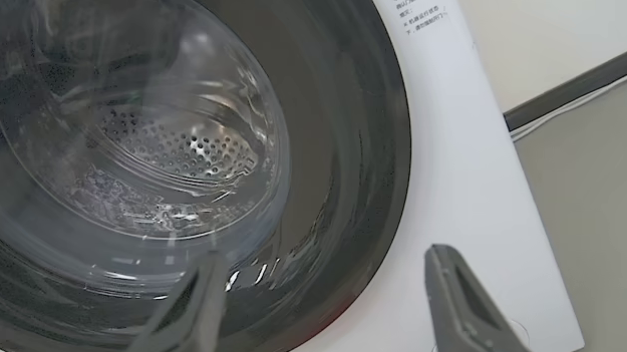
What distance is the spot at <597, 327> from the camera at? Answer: Approx. 55.6 cm
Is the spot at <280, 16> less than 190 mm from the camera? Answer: No
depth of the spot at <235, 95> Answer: Approx. 43.9 cm
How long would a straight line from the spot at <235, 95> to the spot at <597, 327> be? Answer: Approx. 47.5 cm
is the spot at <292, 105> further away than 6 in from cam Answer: Yes
